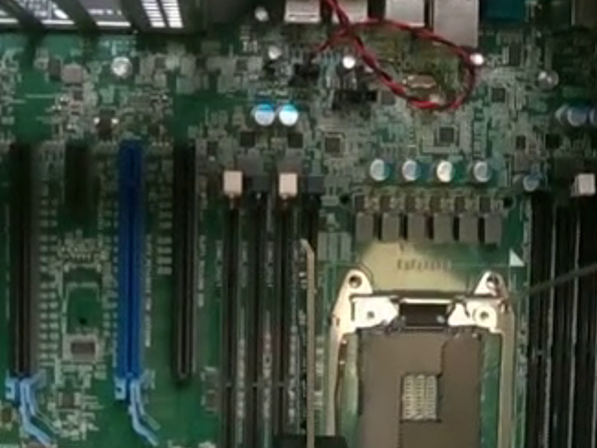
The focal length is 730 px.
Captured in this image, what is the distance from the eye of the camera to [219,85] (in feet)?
0.923

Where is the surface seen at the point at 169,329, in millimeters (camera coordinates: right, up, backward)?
(-51, -42, -287)

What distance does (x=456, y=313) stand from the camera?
29.9 cm

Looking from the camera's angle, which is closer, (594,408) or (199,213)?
(199,213)

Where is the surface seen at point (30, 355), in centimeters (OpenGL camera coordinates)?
(-10.3, -5.1, -27.5)

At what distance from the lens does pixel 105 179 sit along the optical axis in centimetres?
27.9

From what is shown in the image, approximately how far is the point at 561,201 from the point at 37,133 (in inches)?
8.03

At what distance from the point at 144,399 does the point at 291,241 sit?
0.085 metres

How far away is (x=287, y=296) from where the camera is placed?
289mm

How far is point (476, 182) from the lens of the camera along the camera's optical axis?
29.6cm

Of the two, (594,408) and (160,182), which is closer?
(160,182)

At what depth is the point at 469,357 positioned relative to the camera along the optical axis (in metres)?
0.301

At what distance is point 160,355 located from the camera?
0.943 feet

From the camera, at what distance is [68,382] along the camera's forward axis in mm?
284

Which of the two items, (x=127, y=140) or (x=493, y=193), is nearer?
(x=127, y=140)

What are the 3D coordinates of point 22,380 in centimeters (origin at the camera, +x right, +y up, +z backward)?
(-10.4, -5.9, -27.0)

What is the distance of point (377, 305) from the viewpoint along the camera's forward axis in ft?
0.965

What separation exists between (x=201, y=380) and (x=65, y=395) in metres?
0.054

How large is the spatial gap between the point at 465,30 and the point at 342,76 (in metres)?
0.051

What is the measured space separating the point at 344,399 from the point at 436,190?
92mm

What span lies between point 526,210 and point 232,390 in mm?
139
